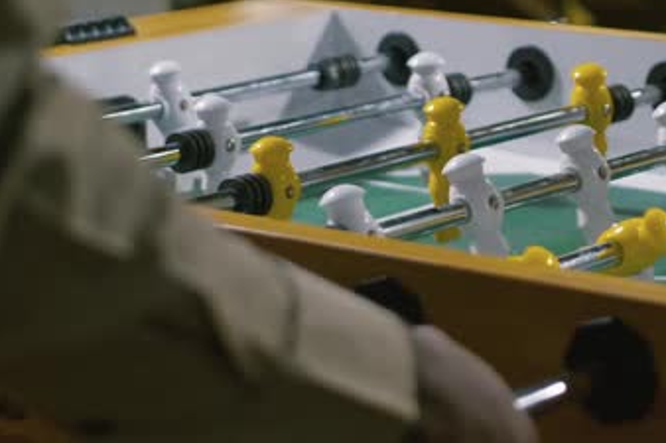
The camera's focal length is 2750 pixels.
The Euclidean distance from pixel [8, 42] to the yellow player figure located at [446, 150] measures three feet.
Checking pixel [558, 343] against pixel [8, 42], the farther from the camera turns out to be pixel [558, 343].
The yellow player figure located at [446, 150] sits seven feet from the camera.
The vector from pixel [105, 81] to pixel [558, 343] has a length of three feet.
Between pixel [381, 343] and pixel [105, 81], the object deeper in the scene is pixel [105, 81].
